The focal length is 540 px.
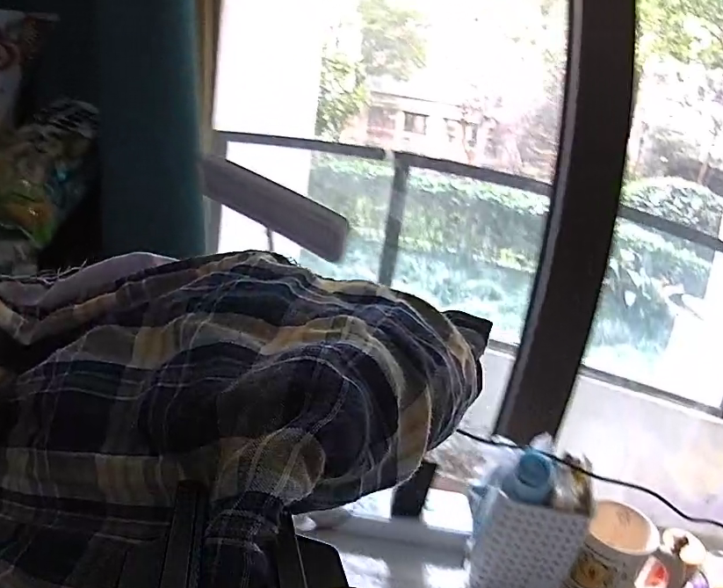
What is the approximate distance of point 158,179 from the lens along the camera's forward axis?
479 millimetres

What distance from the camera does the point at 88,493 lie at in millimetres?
115

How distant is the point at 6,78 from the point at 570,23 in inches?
25.74

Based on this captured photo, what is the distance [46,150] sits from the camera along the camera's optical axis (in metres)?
0.49

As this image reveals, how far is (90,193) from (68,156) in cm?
5.1

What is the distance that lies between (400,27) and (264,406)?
0.59m

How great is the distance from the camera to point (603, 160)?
491mm

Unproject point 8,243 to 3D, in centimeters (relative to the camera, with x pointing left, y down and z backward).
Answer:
(34.6, -5.9, -45.4)

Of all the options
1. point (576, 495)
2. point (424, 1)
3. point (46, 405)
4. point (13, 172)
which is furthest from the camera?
point (424, 1)

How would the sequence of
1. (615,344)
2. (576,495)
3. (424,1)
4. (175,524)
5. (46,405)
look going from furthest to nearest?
(615,344) → (424,1) → (576,495) → (46,405) → (175,524)

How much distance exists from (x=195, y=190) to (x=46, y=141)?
0.19 m

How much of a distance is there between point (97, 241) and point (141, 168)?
12.8 cm

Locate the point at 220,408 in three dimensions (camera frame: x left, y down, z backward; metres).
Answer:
(0.029, 0.024, -0.107)

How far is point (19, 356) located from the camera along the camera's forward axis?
141mm

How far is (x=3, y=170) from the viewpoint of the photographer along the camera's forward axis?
0.48 metres

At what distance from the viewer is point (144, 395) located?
0.12 m

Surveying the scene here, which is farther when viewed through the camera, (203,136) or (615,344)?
(615,344)

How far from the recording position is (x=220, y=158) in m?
0.44

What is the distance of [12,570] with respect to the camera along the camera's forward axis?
0.330ft

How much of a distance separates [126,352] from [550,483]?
39.5cm

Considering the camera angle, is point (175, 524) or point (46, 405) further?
point (46, 405)

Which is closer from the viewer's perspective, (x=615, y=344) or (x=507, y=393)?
(x=507, y=393)

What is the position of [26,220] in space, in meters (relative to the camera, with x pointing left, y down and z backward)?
(0.333, -0.084, -0.470)
